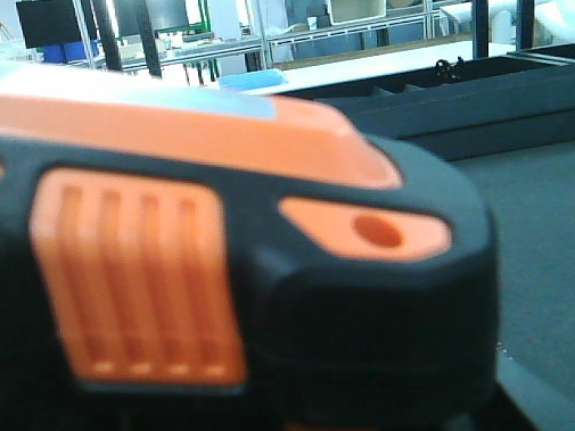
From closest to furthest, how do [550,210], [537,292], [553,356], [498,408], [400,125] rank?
1. [498,408]
2. [553,356]
3. [537,292]
4. [550,210]
5. [400,125]

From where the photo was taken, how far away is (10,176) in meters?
0.061

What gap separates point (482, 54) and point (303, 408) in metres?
1.861

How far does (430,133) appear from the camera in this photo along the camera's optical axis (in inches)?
28.26

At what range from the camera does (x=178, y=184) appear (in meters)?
0.065

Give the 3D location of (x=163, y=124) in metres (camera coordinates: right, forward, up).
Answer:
(-0.016, 0.072, 0.012)

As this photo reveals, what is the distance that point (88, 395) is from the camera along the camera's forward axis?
0.217ft

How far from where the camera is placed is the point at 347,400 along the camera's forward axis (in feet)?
0.232

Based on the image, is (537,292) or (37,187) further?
(537,292)

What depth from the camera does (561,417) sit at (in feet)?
0.284

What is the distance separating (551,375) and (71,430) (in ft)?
1.010

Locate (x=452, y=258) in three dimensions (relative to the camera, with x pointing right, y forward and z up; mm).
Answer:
(18, 62, -5)

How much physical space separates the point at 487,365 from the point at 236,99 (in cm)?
5.0

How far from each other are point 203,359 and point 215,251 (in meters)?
0.014

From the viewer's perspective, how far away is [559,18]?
1.384 m

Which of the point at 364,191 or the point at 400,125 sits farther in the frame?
the point at 400,125

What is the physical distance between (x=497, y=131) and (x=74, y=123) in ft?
2.364

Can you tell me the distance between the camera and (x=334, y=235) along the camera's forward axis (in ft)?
0.208

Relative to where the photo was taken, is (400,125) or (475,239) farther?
(400,125)

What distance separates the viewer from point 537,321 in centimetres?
38.0

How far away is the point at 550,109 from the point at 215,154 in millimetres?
736

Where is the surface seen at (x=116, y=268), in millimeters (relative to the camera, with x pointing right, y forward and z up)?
(-18, 59, -6)

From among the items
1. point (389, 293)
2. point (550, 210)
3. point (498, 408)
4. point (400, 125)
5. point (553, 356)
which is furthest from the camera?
point (400, 125)
